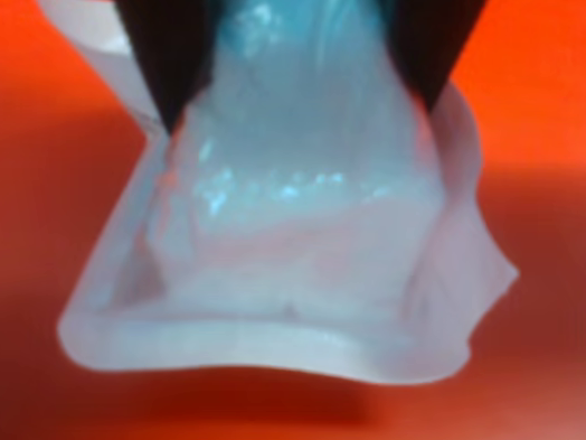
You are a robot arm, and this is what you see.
Comparing pixel (x=221, y=421) and pixel (x=73, y=103), the smaller distance from the camera belongs to pixel (x=221, y=421).
The estimated depth of pixel (x=508, y=262) from the camera is 0.115 m.
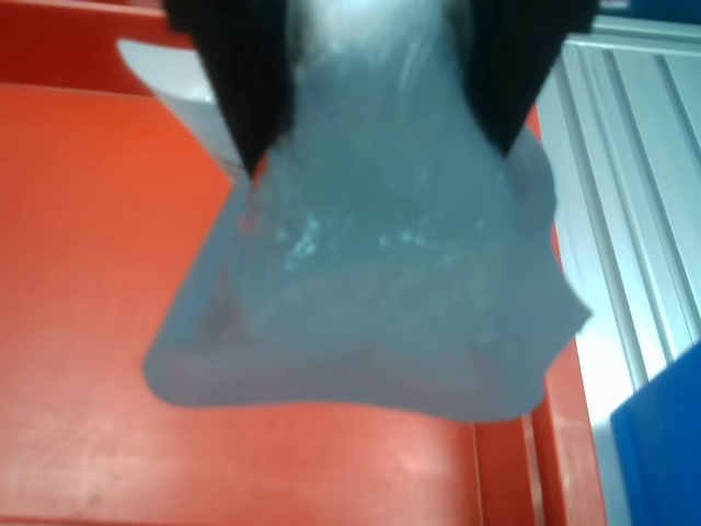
Comparing pixel (x=658, y=207) and pixel (x=204, y=473), the smaller distance from the camera belongs to pixel (x=204, y=473).
The estimated depth of pixel (x=418, y=419) from the camera is 0.320 m.
